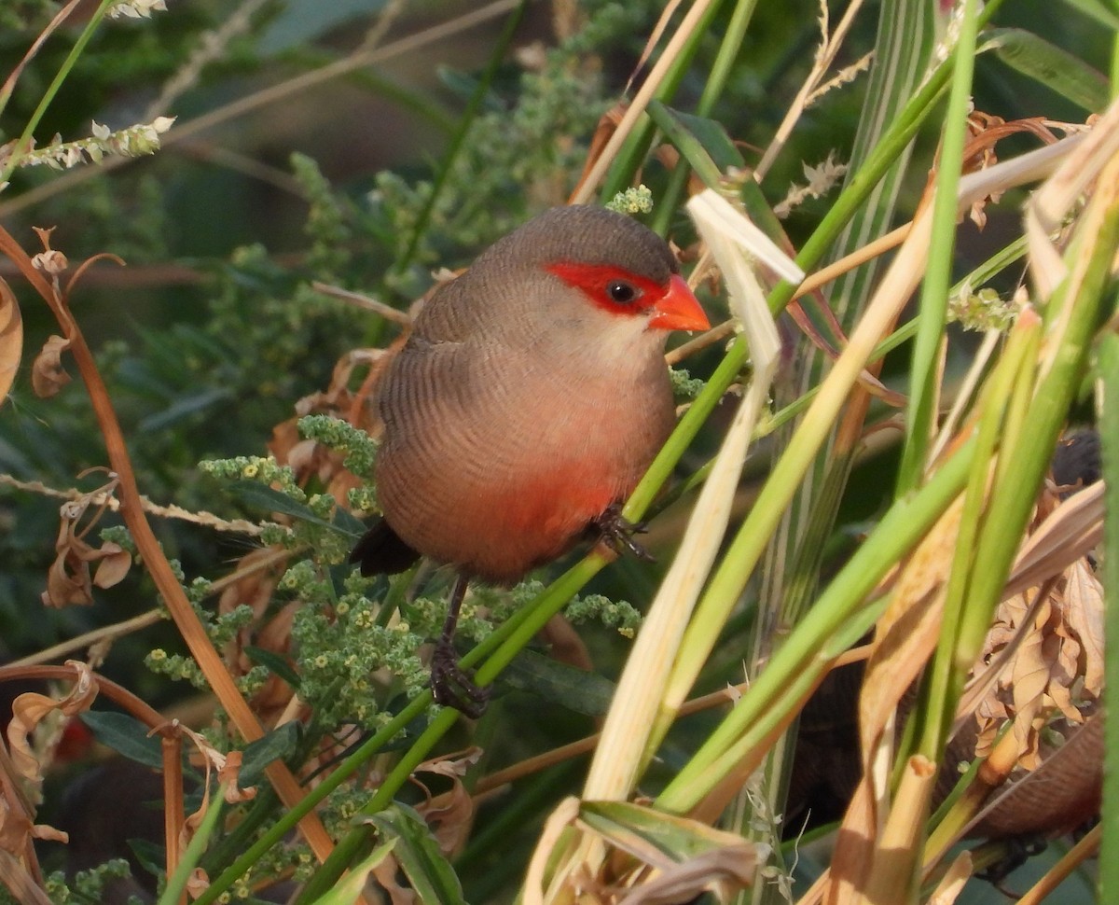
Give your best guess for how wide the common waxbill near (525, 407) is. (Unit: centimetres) 3.7
